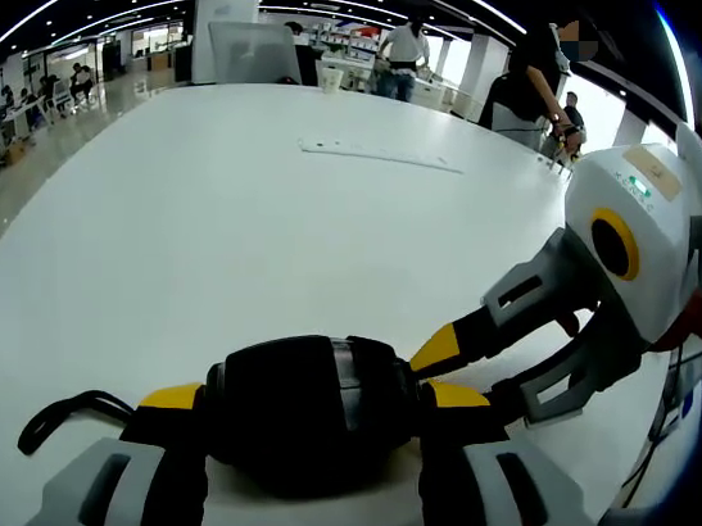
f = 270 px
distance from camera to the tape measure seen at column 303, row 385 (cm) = 7.4
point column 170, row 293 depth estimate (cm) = 17.4
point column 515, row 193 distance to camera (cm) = 50.0
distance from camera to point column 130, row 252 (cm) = 18.8
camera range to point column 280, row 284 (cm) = 20.6
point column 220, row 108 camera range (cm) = 50.9
